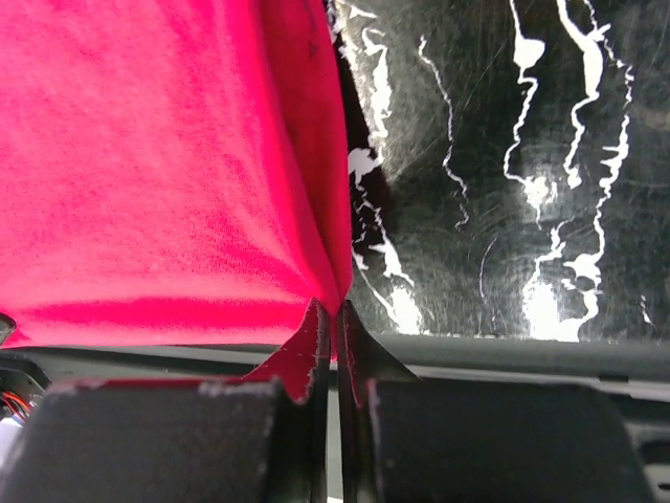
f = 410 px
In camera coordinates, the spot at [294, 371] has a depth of 0.084 meters.
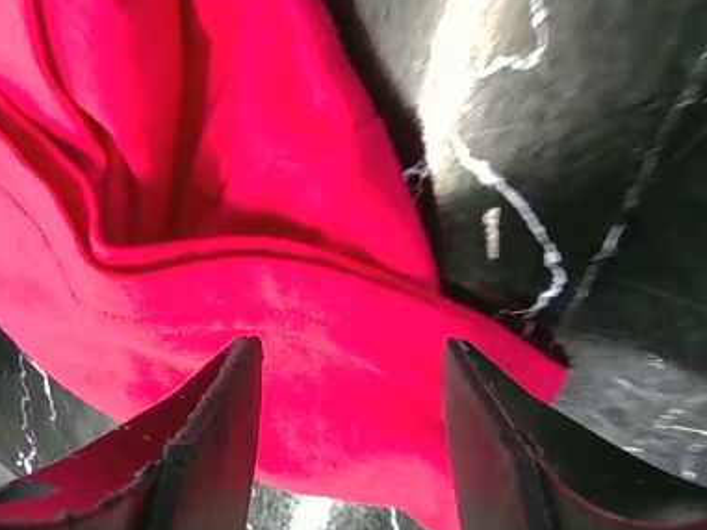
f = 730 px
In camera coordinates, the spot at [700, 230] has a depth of 0.132 meters.
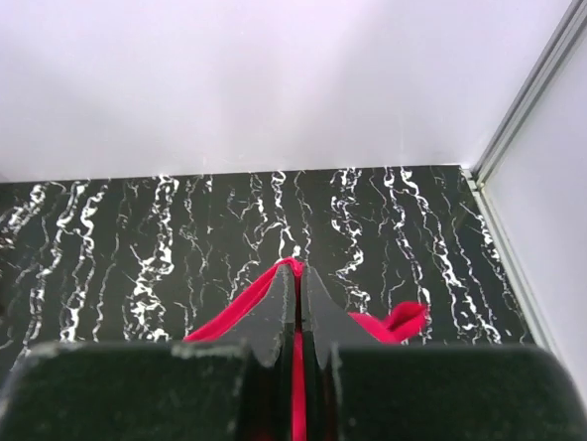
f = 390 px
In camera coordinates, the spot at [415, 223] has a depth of 0.704 meters.
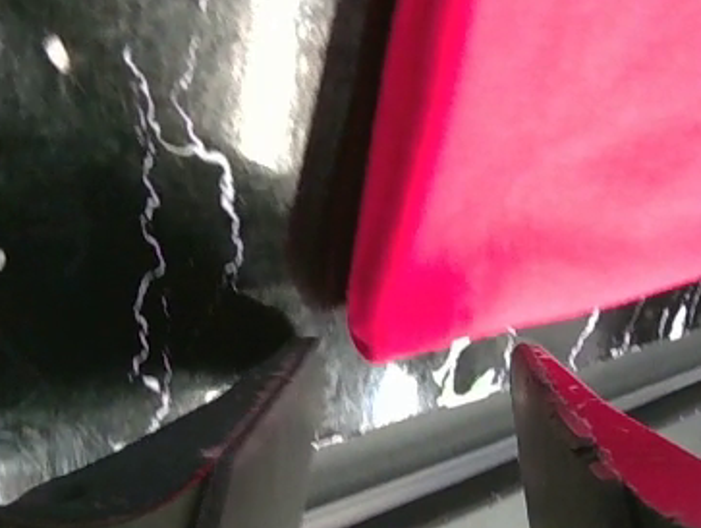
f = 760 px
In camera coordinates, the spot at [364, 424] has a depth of 0.175 meters.
